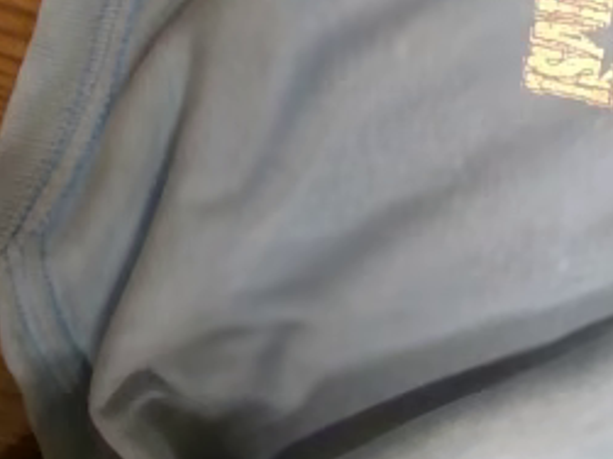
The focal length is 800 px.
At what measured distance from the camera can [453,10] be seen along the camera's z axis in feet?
0.645

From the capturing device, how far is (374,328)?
211 millimetres

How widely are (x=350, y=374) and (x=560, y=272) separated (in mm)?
63

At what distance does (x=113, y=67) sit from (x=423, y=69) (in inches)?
3.01

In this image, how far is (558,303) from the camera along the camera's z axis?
0.215 metres

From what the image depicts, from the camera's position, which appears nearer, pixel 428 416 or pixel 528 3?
pixel 528 3

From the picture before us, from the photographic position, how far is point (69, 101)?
19.3 cm

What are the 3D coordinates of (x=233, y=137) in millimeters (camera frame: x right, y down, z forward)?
(-18, -23, 198)

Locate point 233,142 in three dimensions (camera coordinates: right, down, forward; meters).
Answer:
(-0.018, -0.022, 0.198)

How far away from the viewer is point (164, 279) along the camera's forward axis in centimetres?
20.2

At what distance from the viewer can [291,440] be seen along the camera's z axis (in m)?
0.216

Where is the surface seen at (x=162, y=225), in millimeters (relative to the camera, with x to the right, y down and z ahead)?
(-36, -1, 200)

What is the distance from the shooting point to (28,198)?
0.645 feet

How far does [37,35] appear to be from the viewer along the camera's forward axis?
19.0 cm

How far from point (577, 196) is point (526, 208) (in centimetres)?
1.4

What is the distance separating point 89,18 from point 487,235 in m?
0.114

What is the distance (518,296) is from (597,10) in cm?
7.7

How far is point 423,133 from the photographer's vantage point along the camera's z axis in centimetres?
20.2

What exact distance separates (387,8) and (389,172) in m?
0.041

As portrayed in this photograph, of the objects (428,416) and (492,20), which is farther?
(428,416)
